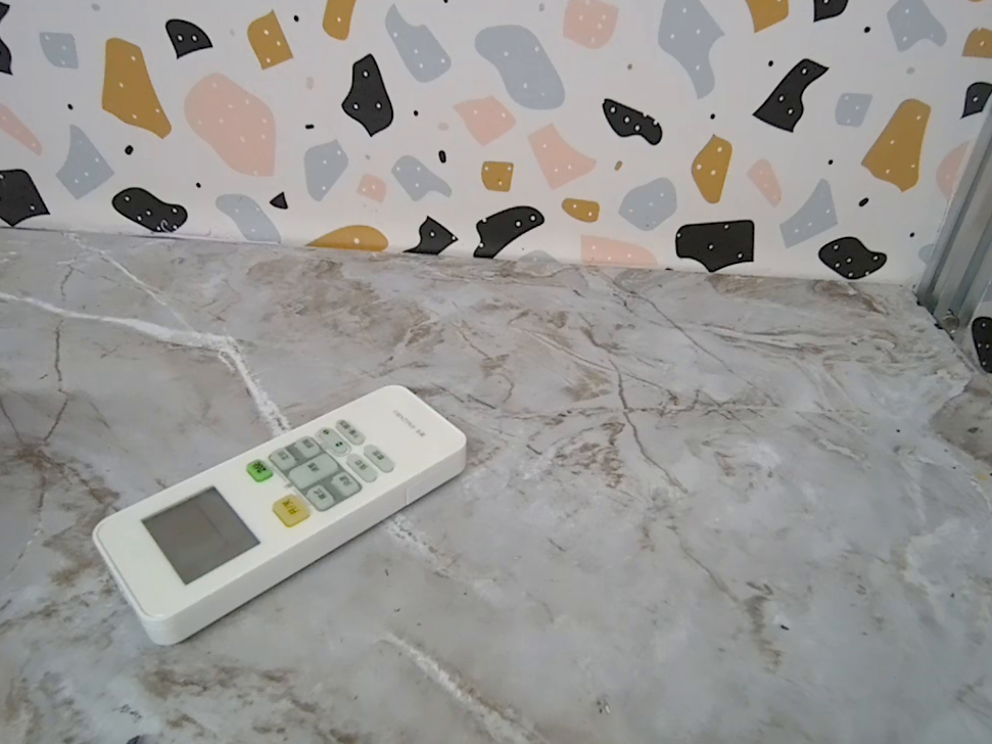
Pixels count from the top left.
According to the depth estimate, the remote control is 9 in from the camera.
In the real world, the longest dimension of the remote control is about 5 in.
